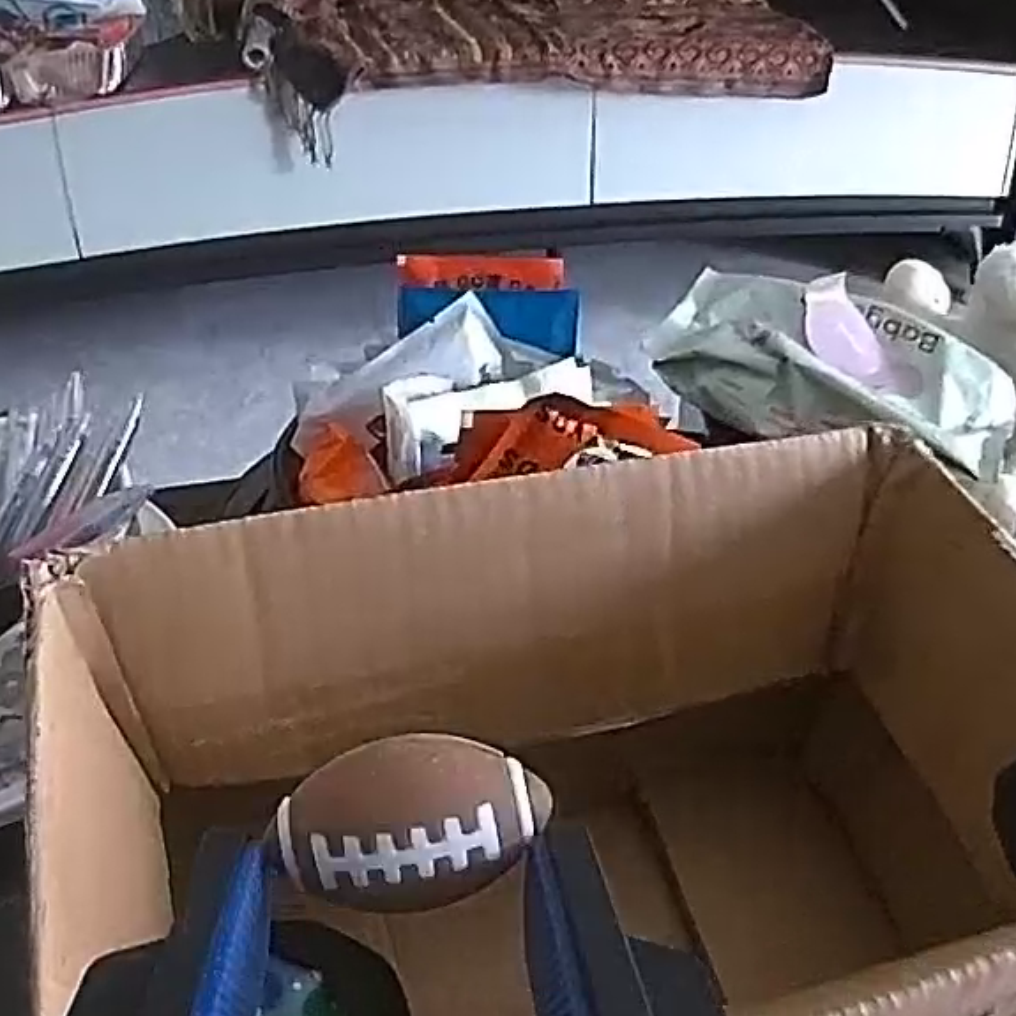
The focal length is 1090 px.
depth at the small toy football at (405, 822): 0.11 m
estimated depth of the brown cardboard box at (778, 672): 0.30 m
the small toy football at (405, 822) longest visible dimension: 0.03 m
